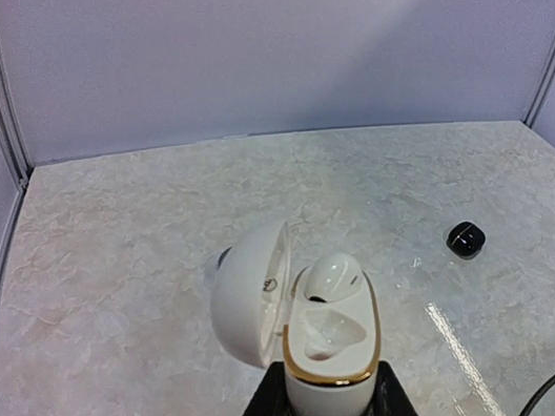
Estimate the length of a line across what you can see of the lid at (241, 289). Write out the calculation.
Physical size ≈ 1.9 cm
Endpoints: (214, 286), (282, 295)
Size in the image = sqrt((282 - 214)^2 + (295 - 286)^2) = 69 px
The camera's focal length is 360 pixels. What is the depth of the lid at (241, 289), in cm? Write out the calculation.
Distance from the camera = focal length * physical size / size in the image = 360 * 1.9 / 69 = 9.9 cm
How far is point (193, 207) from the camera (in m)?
0.438
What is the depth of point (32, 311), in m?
0.275
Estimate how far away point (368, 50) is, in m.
0.596
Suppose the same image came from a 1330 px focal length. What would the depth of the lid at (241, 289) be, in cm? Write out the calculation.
Distance from the camera = focal length * physical size / size in the image = 1330 * 1.9 / 69 = 36.6 cm
